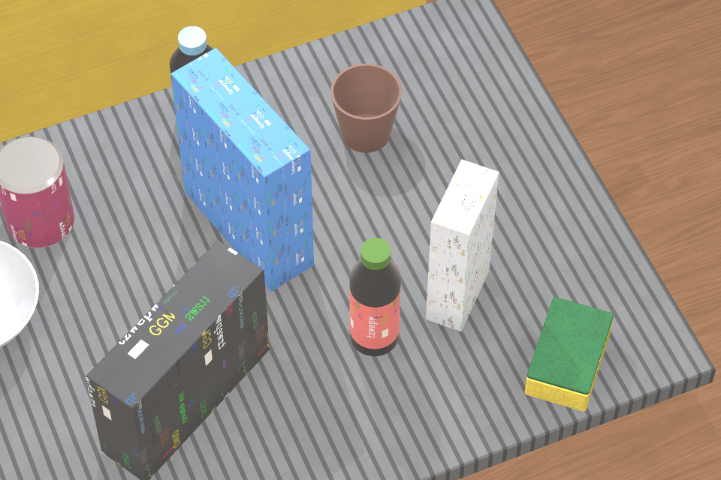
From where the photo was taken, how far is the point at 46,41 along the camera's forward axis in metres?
2.47

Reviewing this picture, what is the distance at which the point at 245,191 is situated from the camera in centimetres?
208.6

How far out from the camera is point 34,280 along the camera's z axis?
7.046 feet

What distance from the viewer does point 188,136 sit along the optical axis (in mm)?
2147

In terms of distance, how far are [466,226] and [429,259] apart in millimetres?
76

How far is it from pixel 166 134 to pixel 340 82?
208 mm

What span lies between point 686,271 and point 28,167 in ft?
4.02

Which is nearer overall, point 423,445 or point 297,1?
point 423,445

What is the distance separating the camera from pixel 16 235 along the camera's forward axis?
7.248ft

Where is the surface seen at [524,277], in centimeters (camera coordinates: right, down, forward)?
(17.6, 4.0, 220.2)

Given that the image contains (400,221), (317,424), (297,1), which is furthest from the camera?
(297,1)

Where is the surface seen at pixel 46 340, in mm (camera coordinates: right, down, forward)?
(-330, 106, 2157)

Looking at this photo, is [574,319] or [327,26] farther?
[327,26]

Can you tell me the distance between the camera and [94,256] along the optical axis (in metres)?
2.22

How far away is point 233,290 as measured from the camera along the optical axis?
2.01 meters

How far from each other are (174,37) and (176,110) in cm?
44.5

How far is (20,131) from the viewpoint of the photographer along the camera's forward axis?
2.59 m
